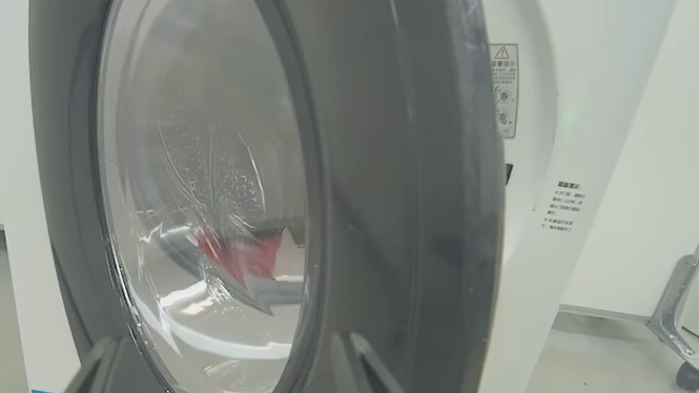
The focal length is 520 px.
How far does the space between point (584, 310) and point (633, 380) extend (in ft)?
0.572

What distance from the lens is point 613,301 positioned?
121.5 centimetres

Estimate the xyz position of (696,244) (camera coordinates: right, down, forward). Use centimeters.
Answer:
(66.7, 10.0, 117.3)

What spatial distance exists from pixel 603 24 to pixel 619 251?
0.833 m

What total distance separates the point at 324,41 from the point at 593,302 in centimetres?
122.8

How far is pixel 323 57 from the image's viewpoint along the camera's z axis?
12.9 cm

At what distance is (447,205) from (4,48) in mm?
451

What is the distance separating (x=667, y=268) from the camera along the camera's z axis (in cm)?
118.9

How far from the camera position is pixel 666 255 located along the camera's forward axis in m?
1.178

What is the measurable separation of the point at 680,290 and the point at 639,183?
263mm

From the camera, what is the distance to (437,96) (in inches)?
4.44

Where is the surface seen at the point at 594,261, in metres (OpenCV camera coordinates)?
(0.484, 0.138, 1.174)

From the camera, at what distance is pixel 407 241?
0.120 meters

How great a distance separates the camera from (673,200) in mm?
1135

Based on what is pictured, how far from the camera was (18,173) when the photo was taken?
447mm

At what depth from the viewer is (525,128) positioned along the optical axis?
492mm

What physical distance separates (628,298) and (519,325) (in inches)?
31.30

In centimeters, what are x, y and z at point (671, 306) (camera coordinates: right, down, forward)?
(65.2, 23.3, 121.2)
